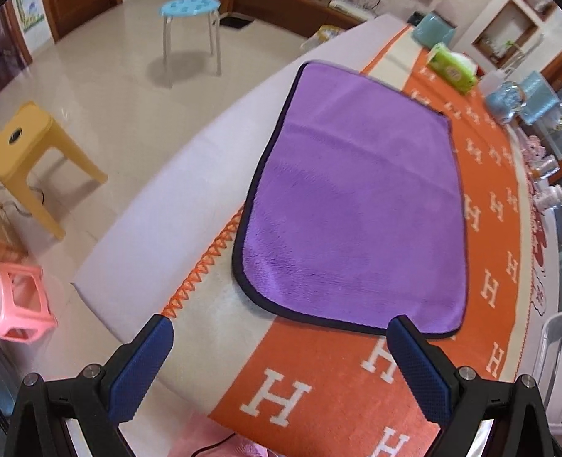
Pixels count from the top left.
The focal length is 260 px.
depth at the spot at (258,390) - 18.0 centimeters
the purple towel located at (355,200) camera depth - 25.7 centimeters
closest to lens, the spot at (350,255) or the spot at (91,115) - the spot at (350,255)
